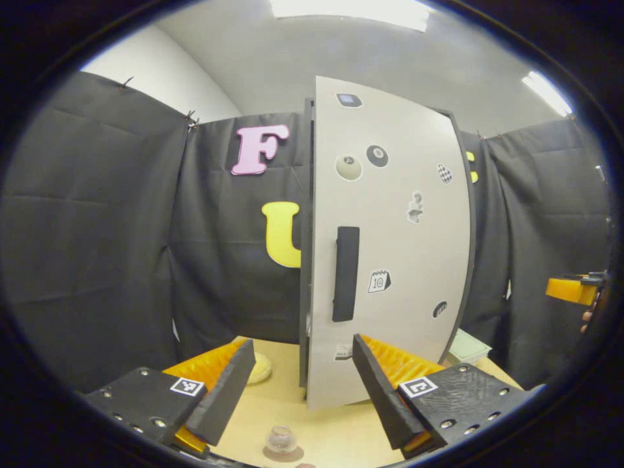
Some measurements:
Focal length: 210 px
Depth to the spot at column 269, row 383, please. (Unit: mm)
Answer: 540 mm
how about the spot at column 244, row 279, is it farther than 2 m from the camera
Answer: No
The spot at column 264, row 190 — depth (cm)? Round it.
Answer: 96 cm
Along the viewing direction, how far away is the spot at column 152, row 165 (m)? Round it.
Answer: 0.78 m
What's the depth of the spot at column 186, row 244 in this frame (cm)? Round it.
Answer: 89 cm
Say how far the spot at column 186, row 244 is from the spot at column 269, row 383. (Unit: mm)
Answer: 793 mm
